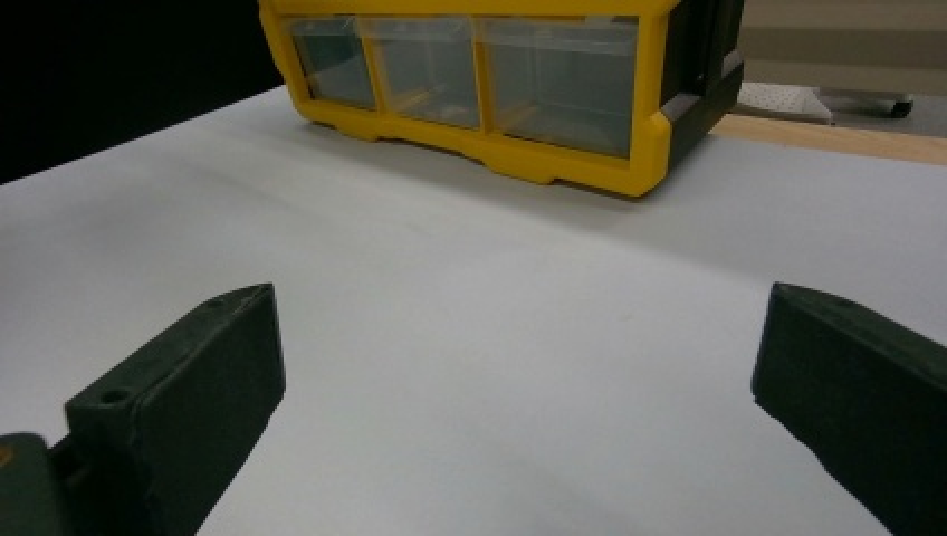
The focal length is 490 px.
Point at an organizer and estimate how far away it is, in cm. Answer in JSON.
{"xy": [572, 94], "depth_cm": 30.4}
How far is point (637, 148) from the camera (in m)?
0.278
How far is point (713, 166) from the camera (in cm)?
32.9
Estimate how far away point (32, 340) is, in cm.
27.1
